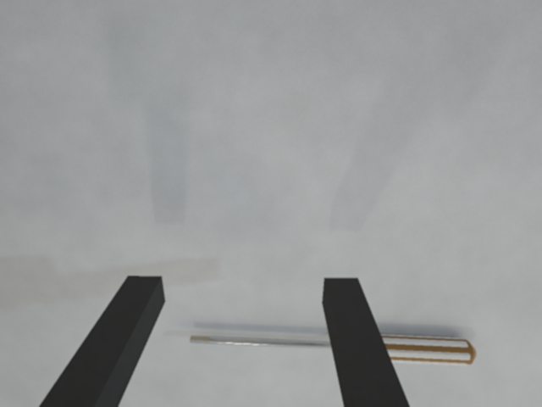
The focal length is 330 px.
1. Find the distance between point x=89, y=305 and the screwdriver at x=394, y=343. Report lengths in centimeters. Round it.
15 cm
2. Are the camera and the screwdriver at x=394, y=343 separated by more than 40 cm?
No
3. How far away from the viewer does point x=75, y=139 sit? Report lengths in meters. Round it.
0.13 m
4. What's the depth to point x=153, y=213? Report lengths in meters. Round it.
0.15 m
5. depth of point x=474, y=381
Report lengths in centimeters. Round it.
18 cm
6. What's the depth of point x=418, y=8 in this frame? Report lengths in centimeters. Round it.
11 cm
